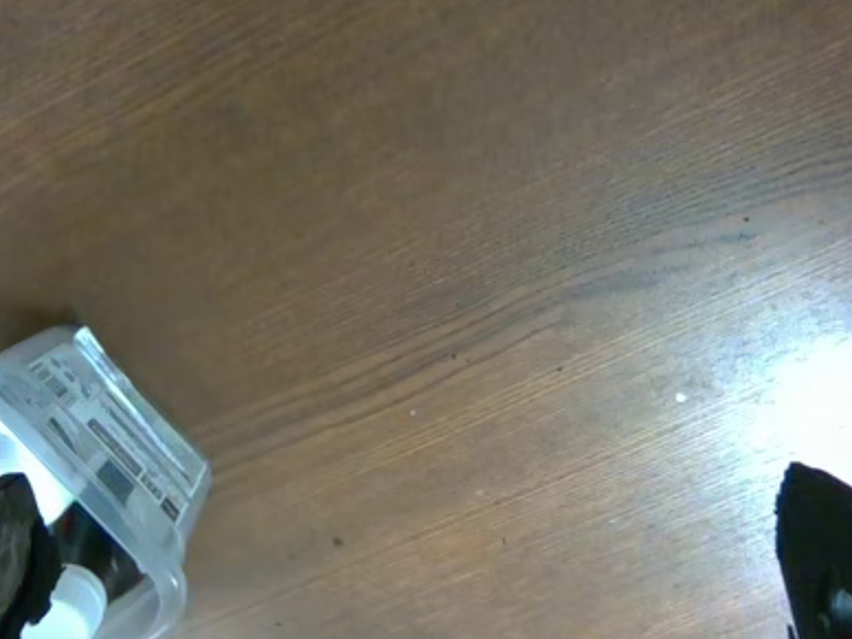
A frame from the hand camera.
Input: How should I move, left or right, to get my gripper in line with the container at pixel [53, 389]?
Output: Left.
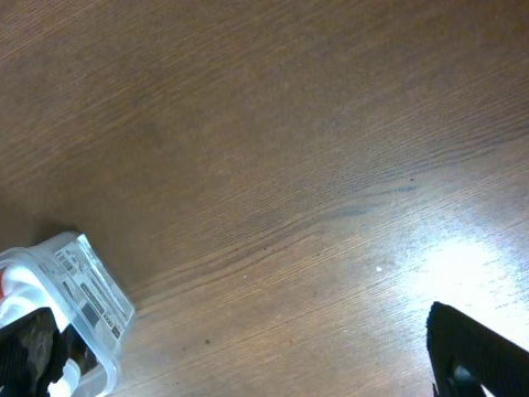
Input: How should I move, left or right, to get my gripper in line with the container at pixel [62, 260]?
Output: Left.
